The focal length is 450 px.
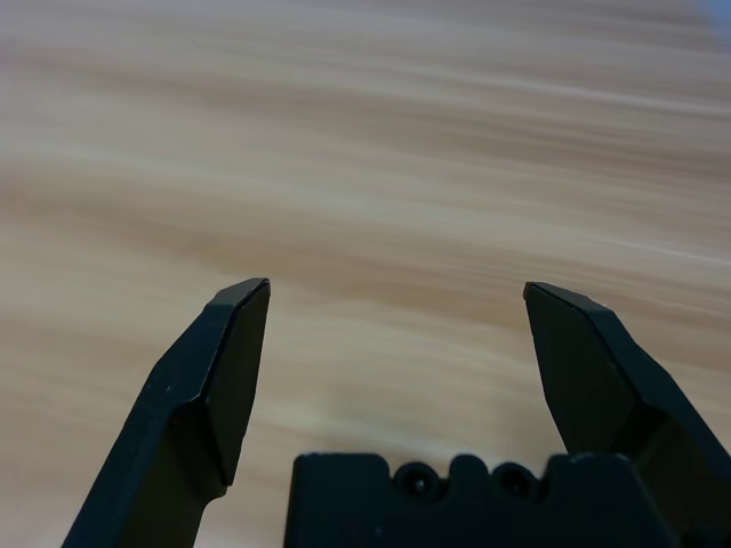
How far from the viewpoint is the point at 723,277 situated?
26.5 cm

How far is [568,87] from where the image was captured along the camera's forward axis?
16.44 inches

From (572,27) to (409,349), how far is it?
457 mm

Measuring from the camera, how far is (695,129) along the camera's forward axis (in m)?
0.370

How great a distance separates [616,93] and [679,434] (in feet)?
1.410

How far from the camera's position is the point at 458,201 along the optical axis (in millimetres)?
316

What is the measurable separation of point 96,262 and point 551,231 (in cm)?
29.7

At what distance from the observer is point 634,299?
256 millimetres

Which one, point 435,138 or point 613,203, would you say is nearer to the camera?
point 613,203

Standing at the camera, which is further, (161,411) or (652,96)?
(652,96)

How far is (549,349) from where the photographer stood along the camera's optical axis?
0.114 meters

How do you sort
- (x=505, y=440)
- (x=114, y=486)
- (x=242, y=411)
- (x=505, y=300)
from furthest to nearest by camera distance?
(x=505, y=300) > (x=505, y=440) > (x=242, y=411) > (x=114, y=486)

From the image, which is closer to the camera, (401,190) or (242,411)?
(242,411)

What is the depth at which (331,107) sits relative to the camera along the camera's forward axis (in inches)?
15.93

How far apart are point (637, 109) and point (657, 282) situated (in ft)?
0.690

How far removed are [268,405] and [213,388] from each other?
144 mm

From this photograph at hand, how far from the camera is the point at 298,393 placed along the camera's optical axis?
22.4cm

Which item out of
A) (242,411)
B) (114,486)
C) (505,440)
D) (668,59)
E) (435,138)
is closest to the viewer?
(114,486)

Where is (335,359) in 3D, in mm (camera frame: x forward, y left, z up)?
(236, 13, -45)

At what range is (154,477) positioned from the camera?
0.223 ft

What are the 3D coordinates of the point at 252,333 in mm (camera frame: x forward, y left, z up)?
(112, 26, -15)

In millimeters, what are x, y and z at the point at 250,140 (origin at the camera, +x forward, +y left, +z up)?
(377, 91, 112)

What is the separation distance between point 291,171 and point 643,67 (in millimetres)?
369
